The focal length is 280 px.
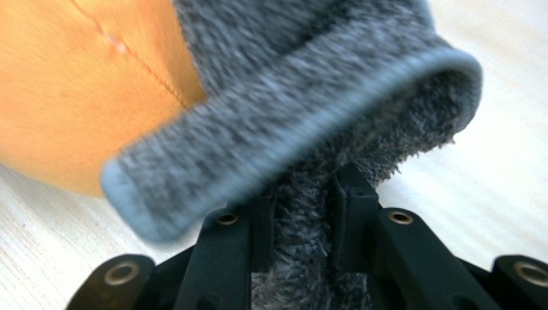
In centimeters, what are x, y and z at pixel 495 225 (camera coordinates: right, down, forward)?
(11.6, 3.7, 14.5)

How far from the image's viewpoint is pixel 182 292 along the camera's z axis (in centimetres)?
4.7

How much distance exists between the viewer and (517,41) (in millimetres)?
180

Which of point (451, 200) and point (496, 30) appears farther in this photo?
point (496, 30)

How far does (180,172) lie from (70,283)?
121 millimetres

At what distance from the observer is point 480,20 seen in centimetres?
18.5

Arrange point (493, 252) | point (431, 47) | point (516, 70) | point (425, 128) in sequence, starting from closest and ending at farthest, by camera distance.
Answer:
1. point (431, 47)
2. point (425, 128)
3. point (493, 252)
4. point (516, 70)

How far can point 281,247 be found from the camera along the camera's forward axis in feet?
0.270

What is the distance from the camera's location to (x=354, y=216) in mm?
74

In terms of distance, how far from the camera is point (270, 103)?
6.8cm

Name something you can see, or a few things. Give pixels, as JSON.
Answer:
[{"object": "orange plush", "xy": [71, 97]}]

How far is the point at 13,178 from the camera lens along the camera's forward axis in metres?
0.153

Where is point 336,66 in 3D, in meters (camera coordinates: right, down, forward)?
(0.015, -0.022, 0.068)

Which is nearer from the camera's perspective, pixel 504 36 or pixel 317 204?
pixel 317 204

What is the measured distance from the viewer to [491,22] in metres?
0.184

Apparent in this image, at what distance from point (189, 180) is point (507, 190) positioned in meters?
0.169

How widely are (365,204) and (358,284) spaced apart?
34mm
